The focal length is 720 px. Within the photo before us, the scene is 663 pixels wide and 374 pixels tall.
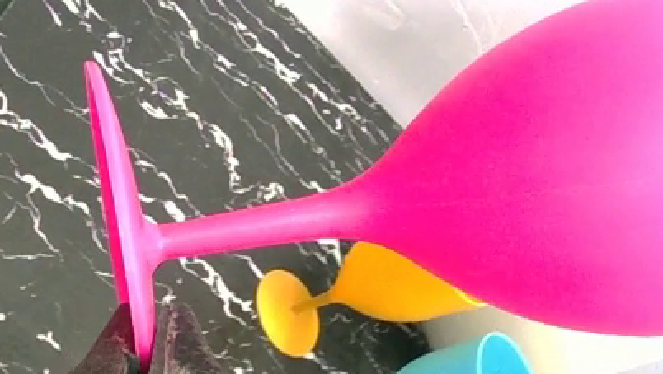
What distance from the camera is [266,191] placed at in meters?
0.646

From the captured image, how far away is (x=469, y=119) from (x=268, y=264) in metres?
0.471

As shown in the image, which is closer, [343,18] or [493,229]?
[493,229]

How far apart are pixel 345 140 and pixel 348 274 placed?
0.286 metres

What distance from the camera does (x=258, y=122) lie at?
68.2 cm

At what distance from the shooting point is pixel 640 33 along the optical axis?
0.150m

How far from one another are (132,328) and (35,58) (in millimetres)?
430

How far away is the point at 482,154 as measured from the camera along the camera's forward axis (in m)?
0.147

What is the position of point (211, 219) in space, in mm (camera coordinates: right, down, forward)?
(-25, 7, 145)

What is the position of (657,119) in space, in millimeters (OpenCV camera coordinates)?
(57, -12, 142)

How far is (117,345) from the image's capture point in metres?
0.110

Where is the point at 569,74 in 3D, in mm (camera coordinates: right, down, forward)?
(44, -21, 148)

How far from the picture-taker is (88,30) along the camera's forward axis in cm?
54.5

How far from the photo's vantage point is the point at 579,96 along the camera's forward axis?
0.477ft

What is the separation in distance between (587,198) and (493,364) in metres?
0.397

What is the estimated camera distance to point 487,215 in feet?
0.480

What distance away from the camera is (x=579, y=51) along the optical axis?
0.151 m

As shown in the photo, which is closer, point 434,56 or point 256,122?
point 256,122

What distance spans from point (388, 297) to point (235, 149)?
8.24 inches

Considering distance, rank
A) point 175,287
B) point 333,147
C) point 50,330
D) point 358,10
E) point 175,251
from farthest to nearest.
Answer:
point 358,10, point 333,147, point 175,287, point 50,330, point 175,251

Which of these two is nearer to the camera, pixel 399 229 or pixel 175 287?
pixel 399 229

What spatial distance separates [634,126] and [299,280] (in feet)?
1.652

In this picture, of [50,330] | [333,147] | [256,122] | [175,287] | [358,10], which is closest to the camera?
[50,330]
